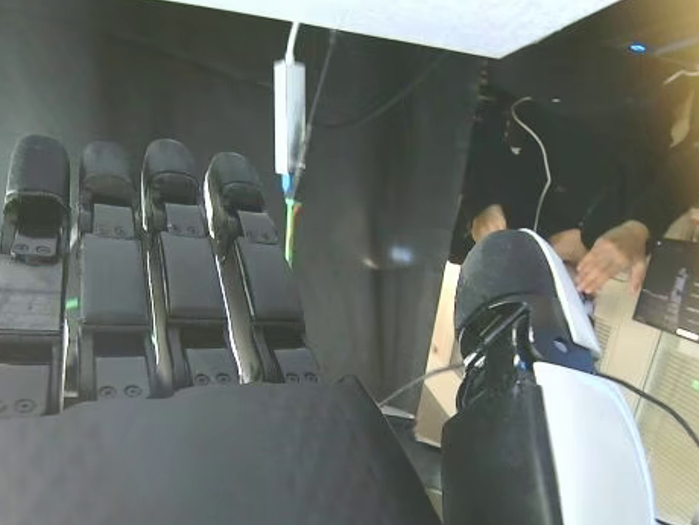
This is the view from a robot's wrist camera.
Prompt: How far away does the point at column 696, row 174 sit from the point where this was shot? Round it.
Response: roughly 1.10 m

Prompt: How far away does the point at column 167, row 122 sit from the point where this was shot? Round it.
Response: roughly 0.58 m

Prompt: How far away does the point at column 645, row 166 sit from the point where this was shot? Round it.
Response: roughly 1.09 m

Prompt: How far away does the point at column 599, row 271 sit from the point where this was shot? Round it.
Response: roughly 0.87 m

